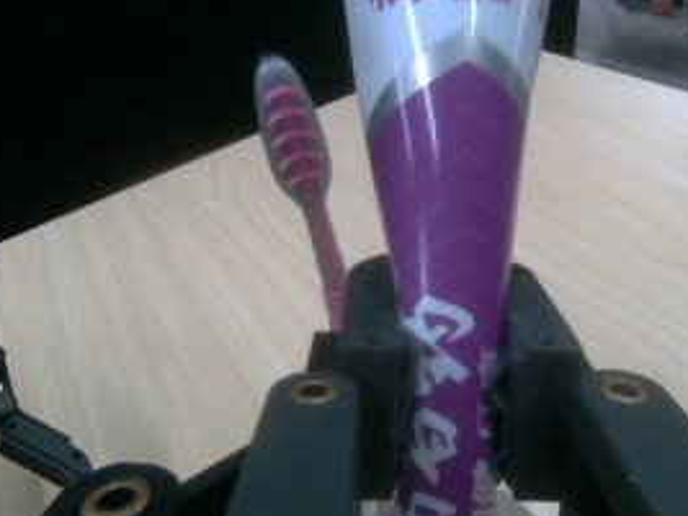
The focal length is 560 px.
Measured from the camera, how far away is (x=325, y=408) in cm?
6.6

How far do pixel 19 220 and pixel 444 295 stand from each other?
623 millimetres

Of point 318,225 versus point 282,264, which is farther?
point 282,264

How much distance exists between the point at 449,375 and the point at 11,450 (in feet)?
0.715

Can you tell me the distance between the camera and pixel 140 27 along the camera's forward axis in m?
0.567

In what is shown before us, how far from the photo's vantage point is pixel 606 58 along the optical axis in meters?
1.954

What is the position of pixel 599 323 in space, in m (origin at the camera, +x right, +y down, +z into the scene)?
(0.131, 0.034, 0.278)

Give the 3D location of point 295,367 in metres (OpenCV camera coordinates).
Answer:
(-0.025, 0.058, 0.300)

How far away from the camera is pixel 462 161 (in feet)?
0.245

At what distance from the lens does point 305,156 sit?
12.0 centimetres

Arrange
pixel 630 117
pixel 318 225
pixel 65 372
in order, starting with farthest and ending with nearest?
pixel 630 117 → pixel 65 372 → pixel 318 225

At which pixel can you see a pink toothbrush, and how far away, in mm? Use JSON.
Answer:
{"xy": [297, 163], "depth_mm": 120}

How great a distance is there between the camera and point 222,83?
0.621m

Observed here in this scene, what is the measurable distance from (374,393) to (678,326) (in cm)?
25.1

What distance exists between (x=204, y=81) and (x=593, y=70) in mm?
394

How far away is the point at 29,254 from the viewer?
44.9 centimetres

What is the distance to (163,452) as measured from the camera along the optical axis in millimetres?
277

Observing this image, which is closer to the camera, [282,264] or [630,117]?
[282,264]
